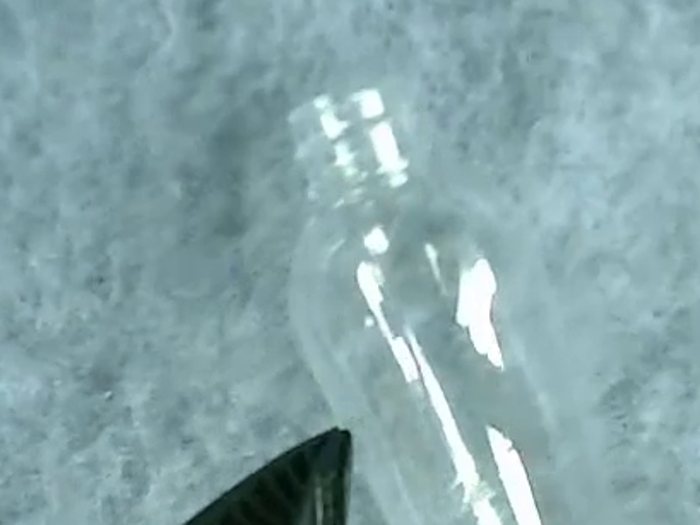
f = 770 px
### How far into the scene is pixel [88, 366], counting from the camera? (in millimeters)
142 mm.

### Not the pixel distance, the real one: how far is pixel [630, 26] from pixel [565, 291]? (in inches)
2.0 in.

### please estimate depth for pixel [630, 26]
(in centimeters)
14.4 cm.

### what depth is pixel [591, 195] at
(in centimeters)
15.1 cm.

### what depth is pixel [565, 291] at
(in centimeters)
15.5 cm.

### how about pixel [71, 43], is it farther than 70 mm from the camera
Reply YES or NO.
YES.

